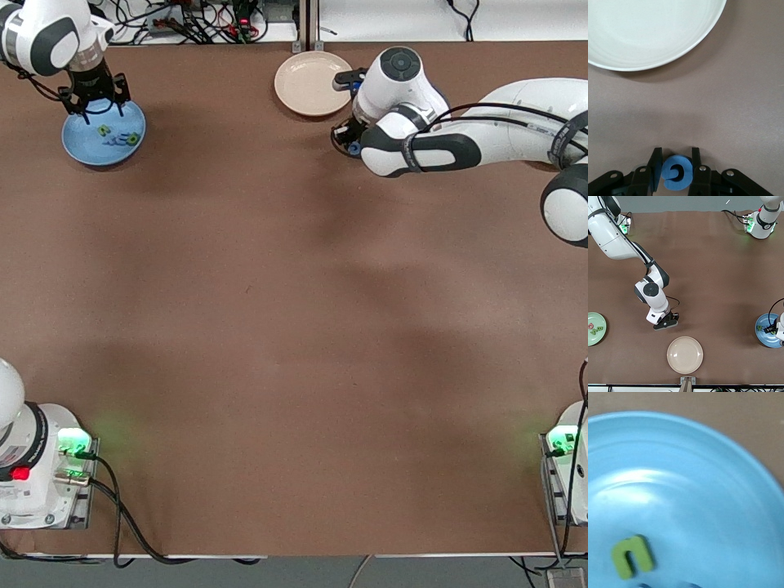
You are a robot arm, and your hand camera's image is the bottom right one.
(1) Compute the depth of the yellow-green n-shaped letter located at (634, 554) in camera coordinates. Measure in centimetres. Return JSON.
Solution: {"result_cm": 21}
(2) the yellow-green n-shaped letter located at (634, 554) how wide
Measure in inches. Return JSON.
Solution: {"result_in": 1}
